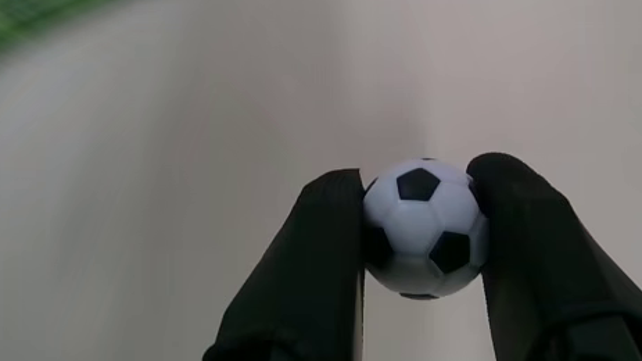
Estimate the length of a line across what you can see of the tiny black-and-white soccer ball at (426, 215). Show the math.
True size ~ 2.1 cm
Edges: (426, 158), (426, 297)
Apparent size = 297 - 158 = 139 px
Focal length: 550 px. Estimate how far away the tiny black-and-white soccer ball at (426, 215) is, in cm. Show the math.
Distance from the camera = focal length * true size / apparent size = 550 * 2.1 / 139 = 8.3 cm
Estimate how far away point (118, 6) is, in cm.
18.1
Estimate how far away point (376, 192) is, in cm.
8.5
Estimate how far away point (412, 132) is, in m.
0.170
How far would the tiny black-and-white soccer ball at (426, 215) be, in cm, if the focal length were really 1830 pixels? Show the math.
Distance from the camera = focal length * true size / apparent size = 1830 * 2.1 / 139 = 27.6 cm
